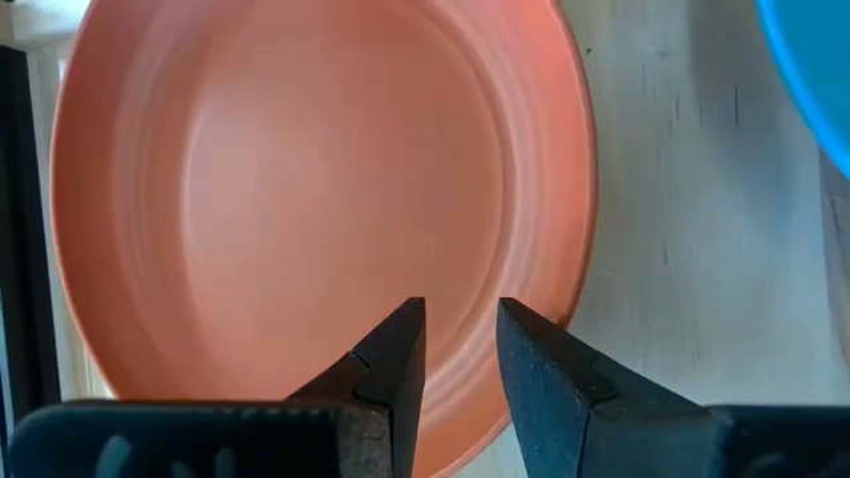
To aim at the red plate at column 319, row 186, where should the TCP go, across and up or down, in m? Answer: left: 0.050 m / up: 0.021 m
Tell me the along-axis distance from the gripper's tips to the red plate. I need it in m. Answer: 0.057 m
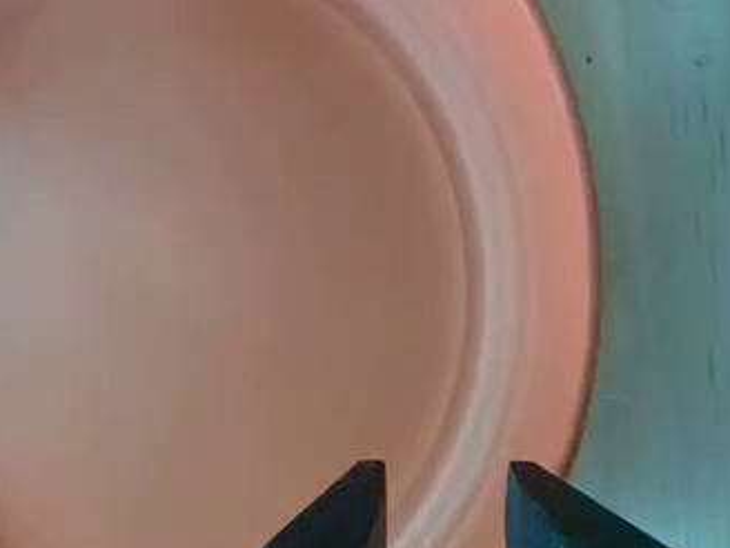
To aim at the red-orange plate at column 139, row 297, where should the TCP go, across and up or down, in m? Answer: left: 0.070 m / up: 0.013 m
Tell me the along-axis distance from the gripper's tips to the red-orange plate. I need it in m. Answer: 0.069 m
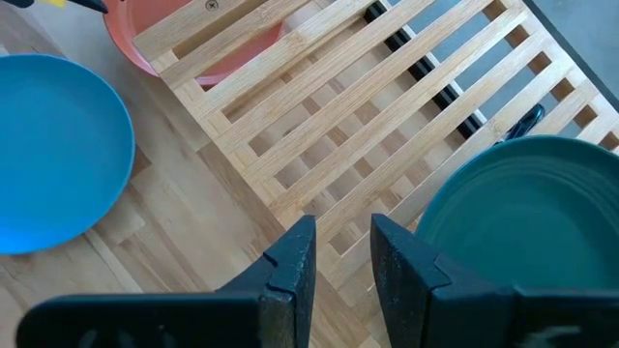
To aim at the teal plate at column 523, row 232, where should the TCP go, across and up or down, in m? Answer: right: 0.121 m / down: 0.047 m
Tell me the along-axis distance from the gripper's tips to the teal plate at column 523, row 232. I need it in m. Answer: 0.075 m
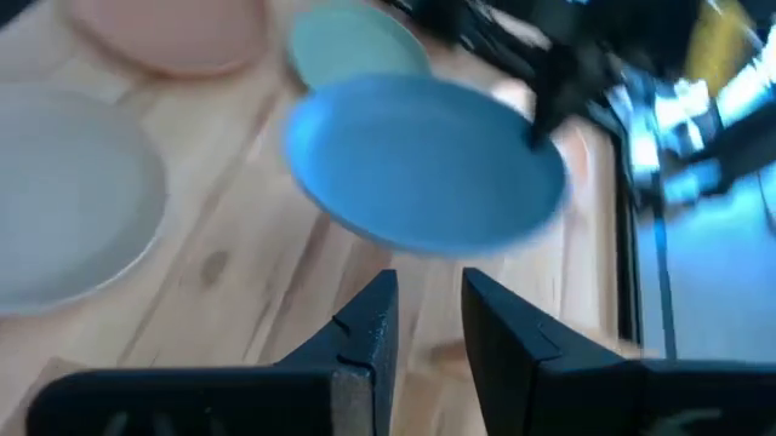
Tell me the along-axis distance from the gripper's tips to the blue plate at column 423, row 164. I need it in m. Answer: 0.190 m
